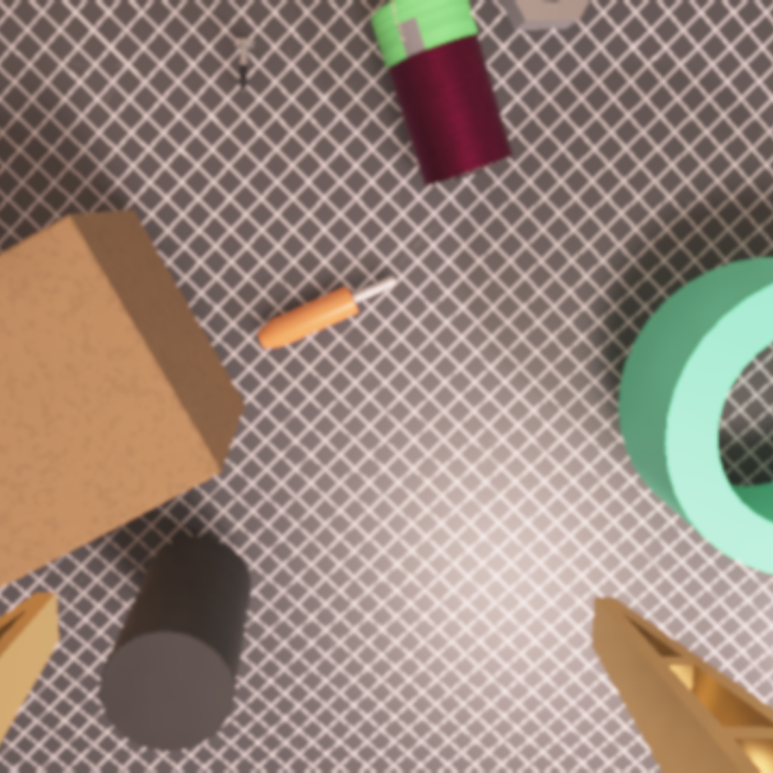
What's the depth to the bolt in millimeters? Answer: 307
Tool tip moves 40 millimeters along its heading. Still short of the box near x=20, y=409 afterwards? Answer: yep
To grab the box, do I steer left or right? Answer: left
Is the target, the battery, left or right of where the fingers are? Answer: right
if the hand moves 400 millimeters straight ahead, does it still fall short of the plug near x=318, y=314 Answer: nope
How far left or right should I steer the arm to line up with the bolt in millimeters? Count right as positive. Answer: -30
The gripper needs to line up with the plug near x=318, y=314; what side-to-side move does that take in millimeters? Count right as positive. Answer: -3
